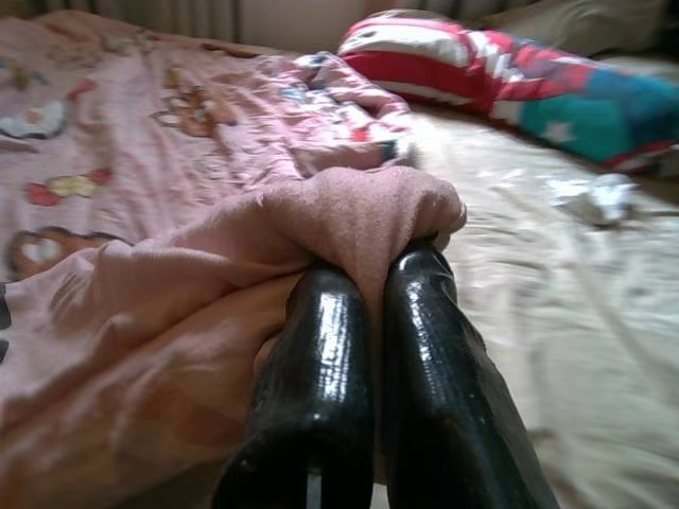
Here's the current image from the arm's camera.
[request] What distance is the surface at (358, 70) from the camera at? [cm] Leave out the unit.
[reply] 113.9
[request] What distance is the surface at (658, 444) from the camera at? [cm] Leave out the unit.
[reply] 42.3
[request] What distance is the surface at (94, 58) from the camera at? [cm] Leave out the unit.
[reply] 100.9
